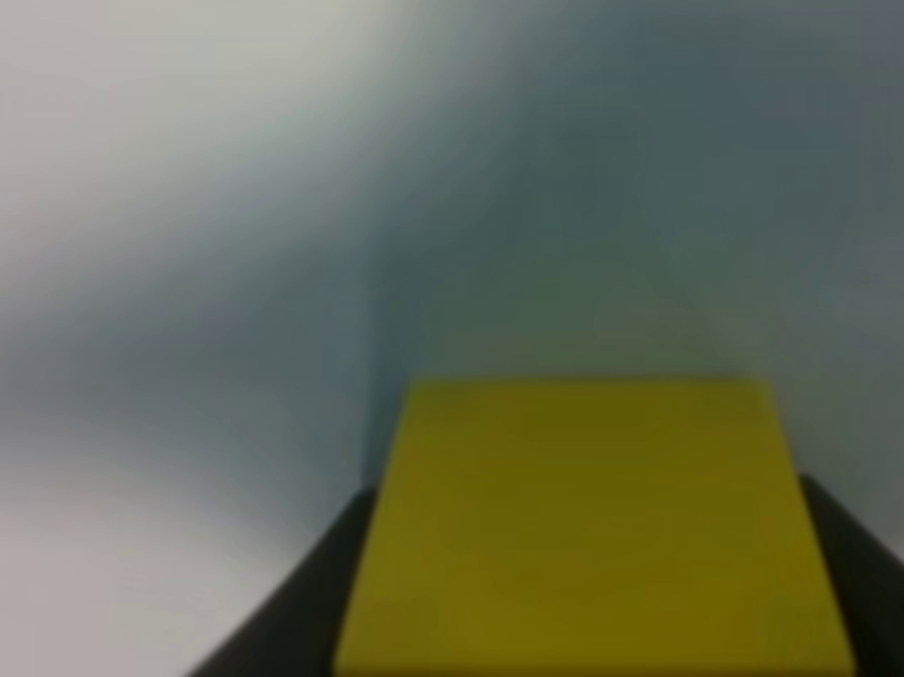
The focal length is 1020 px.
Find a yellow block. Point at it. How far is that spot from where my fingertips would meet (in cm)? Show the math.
Where the fingertips would meet: at (562, 530), depth ≈ 12.0 cm
Yellow block: at (595, 526), depth ≈ 9.2 cm
Ahead = object depth - fingertip depth = 9.2 - 12.0 = -2.8 cm
Right of the fingertips ≈ 0.2 cm
Down from the fingertips ≈ -0.7 cm
Total distance = √(ahead² + right² + down²) = √((-2.8)² + 0.2² + (-0.7)²) = 2.9 cm
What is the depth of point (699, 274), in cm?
11.2
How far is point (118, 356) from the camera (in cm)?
11.5
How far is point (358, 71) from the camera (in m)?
0.101
